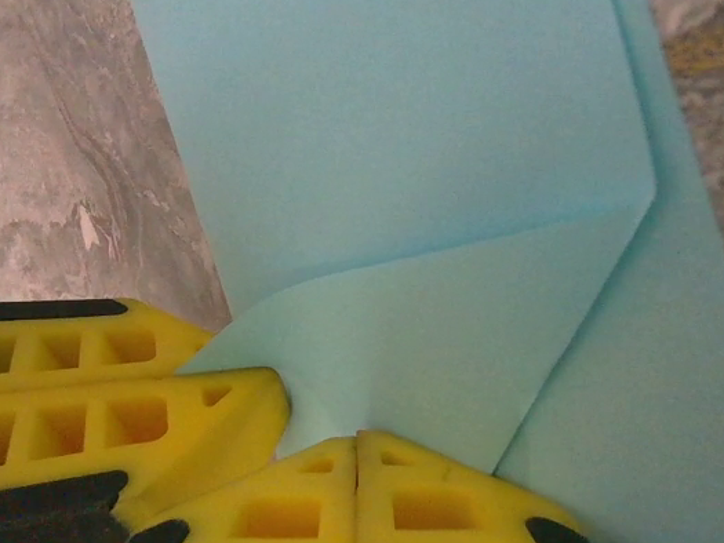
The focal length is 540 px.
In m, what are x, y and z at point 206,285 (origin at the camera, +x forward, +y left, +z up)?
(0.135, 0.039, -0.004)

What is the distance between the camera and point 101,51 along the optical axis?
0.503ft

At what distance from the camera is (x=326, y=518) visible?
0.07 meters

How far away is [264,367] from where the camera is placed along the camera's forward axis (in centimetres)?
11.0

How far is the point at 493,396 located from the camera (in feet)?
0.23

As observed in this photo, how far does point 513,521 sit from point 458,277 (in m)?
0.03

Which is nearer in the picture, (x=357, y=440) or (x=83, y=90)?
(x=357, y=440)

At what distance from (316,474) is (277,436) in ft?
0.12

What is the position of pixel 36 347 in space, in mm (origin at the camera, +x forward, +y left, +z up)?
(102, 63, -15)

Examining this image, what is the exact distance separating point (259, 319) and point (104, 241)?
11.6 cm

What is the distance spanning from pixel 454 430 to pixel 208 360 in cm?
5.3

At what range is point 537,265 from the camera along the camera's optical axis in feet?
0.20

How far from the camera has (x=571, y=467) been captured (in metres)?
0.07

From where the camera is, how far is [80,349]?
0.343ft

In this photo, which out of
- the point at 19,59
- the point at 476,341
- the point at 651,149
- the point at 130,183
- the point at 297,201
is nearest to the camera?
the point at 651,149

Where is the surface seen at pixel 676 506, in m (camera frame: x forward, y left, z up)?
(0.057, -0.033, -0.025)

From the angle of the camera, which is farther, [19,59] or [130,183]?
[19,59]

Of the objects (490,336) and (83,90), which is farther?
(83,90)

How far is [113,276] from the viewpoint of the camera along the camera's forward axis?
19.5cm

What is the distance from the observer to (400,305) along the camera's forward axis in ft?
0.26

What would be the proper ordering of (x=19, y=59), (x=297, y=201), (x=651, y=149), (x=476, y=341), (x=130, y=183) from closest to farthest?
1. (x=651, y=149)
2. (x=476, y=341)
3. (x=297, y=201)
4. (x=130, y=183)
5. (x=19, y=59)

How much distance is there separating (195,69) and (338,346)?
6.5cm
